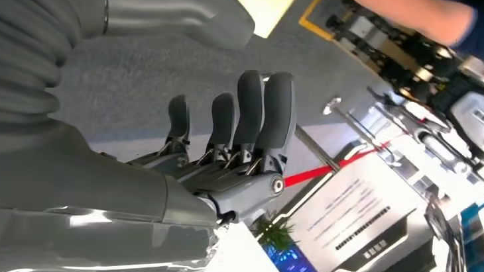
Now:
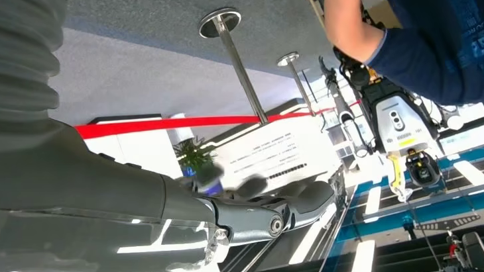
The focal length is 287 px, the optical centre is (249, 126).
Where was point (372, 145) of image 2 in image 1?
[467, 155]
